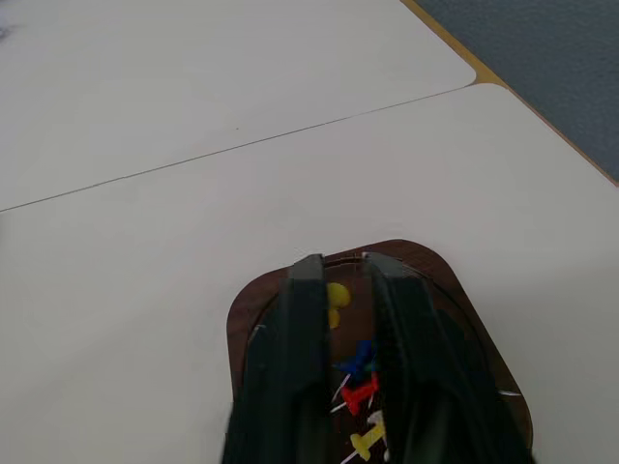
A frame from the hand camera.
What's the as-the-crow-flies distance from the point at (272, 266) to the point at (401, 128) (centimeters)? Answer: I'd say 11.8 centimeters.
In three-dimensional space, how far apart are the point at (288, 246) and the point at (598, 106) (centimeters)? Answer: Best guess: 30.2 centimeters.
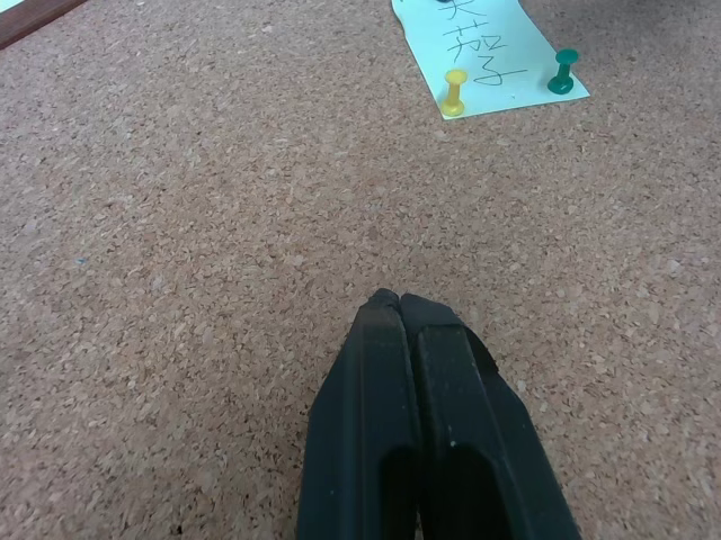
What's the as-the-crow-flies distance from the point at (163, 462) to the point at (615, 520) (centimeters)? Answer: I'd say 9.2 centimeters.
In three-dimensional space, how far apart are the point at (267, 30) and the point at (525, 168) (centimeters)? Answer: Best guess: 11.5 centimeters.
